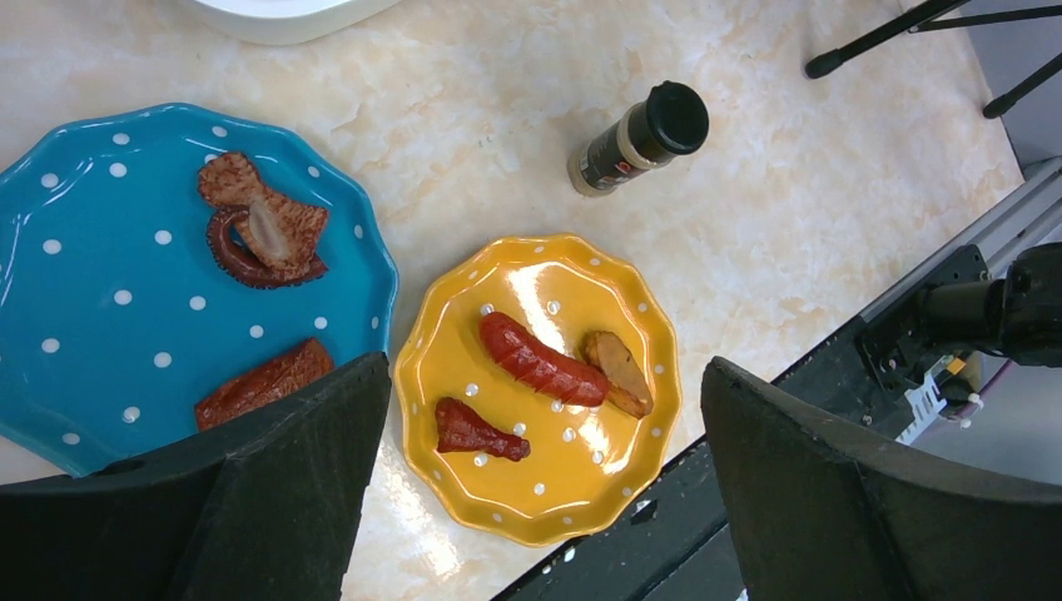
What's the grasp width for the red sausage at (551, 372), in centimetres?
2.6 centimetres or so.

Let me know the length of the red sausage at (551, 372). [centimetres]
I'd say 9.1 centimetres.

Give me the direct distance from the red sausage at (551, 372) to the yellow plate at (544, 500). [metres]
About 0.089 metres.

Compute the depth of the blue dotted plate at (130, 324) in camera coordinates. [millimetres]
Roughly 274 millimetres.

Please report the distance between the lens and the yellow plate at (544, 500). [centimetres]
Estimated at 35.2 centimetres.

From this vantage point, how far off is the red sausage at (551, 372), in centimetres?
I'd estimate 33.0 centimetres.

